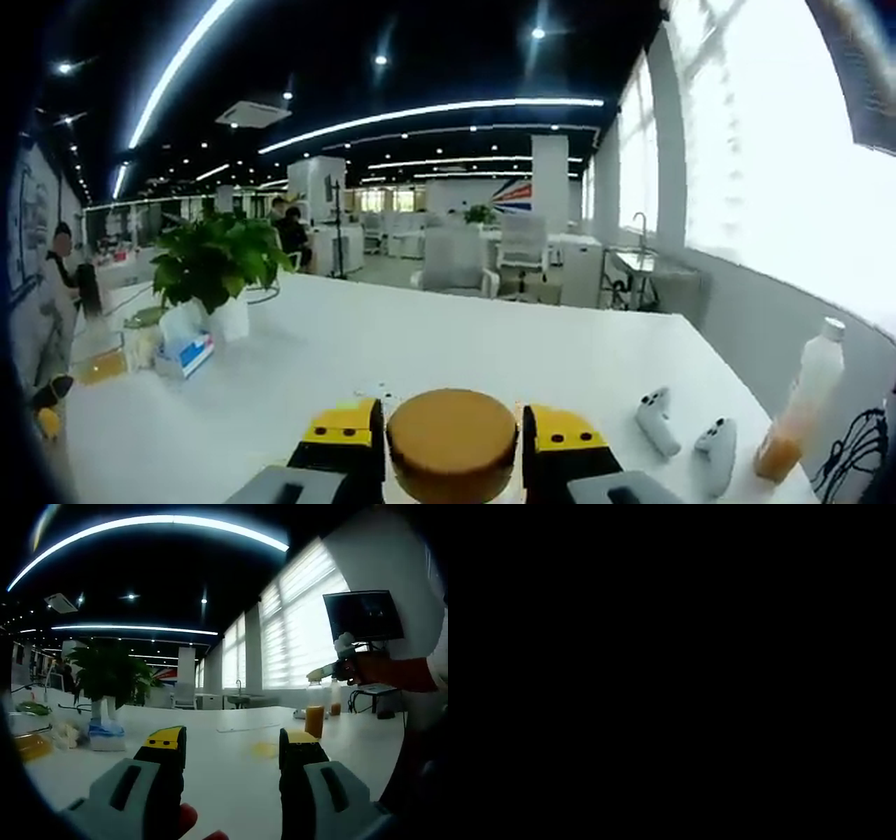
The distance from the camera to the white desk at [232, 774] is 0.28 m.
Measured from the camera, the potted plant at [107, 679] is 0.33 m away.
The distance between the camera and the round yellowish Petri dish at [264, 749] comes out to 0.43 m.
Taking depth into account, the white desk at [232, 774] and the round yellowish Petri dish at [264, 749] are 0.18 m apart.
